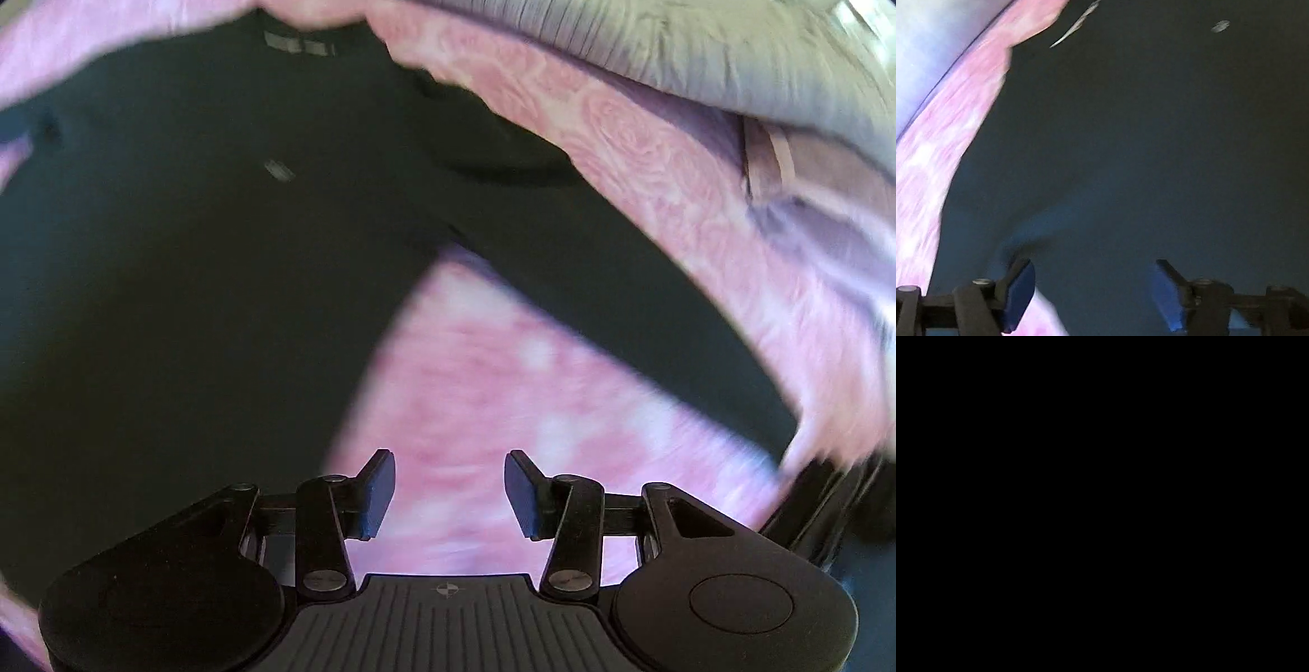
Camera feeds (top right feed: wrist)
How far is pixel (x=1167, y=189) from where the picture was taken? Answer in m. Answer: 0.280 m
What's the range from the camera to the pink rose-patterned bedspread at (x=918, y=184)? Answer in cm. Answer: 45.8 cm
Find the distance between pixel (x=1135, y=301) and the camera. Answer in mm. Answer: 255 mm
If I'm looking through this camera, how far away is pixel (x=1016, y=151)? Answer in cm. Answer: 37.7 cm
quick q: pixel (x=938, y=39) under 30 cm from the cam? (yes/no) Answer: No
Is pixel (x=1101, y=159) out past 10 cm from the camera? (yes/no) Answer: Yes
